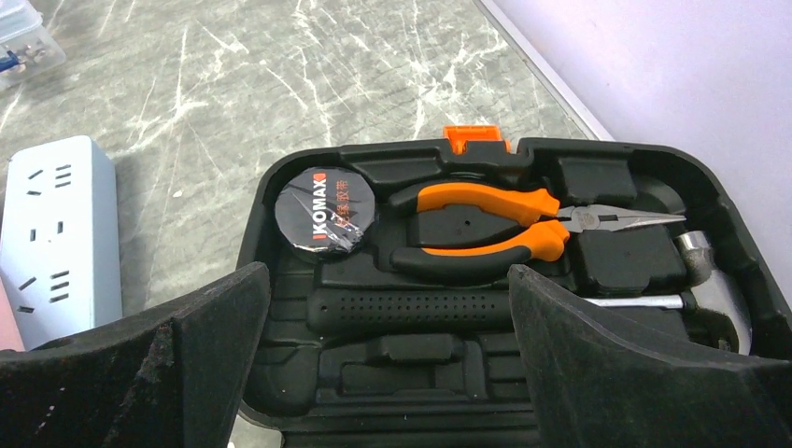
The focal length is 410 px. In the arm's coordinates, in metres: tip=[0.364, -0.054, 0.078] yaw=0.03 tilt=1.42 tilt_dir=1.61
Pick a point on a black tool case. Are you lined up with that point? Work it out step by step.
Black tool case: at (403, 377)
Where the gripper would land, going straight down: (393, 316)
Offset right in the image ~ 0.005 m
Offset up in the image ~ -0.027 m
Image right, in the arm's axes = (cos(yaw), sin(yaw)) = (cos(0.03), sin(0.03)) = (1.000, 0.030)
Image up, in the arm's axes = (-sin(yaw), cos(yaw)) = (-0.030, 1.000)
Move = offset right * image right + offset up * image up = 0.005 * (1.000, 0.030) + (-0.027) * (-0.030, 1.000) = (0.006, -0.027) m
New position = tip + move = (0.364, -0.054) + (0.006, -0.027) = (0.370, -0.081) m
Length of the move = sqrt(0.006**2 + (-0.027)**2) = 0.028 m
Lined up (within 0.02 m)? 0.028 >= 0.02, so no
